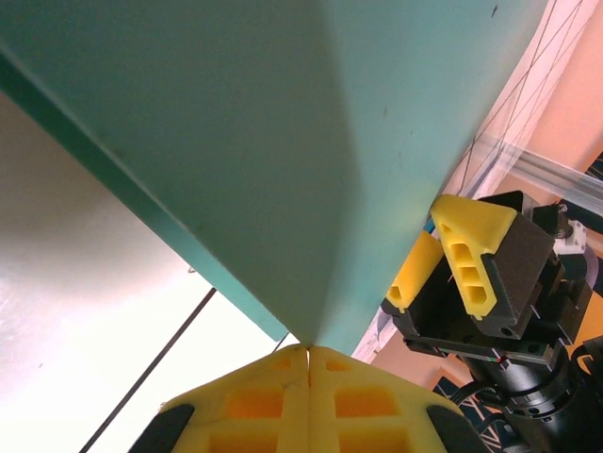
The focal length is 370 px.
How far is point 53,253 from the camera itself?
77 mm

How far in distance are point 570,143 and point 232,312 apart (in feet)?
2.463

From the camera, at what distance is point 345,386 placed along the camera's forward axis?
0.071 metres

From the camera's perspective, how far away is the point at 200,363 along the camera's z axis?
0.156m

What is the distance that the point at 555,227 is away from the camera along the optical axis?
0.247 metres

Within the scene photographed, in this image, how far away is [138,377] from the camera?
0.126 m

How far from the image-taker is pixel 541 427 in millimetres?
235

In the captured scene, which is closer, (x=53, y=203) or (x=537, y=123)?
(x=53, y=203)

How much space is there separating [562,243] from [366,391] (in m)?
0.250

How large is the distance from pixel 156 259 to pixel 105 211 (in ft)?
0.079

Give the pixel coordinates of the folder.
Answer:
[283,141]

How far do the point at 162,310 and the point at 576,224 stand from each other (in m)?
0.274

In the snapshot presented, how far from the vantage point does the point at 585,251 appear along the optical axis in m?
0.258

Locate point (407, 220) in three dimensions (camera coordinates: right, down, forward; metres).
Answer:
(0.055, -0.004, 0.191)

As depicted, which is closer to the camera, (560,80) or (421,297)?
(421,297)

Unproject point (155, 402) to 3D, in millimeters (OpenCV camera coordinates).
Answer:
(-56, 68, 144)

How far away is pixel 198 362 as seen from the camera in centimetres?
15.3

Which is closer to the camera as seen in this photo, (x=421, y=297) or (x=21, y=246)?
(x=21, y=246)
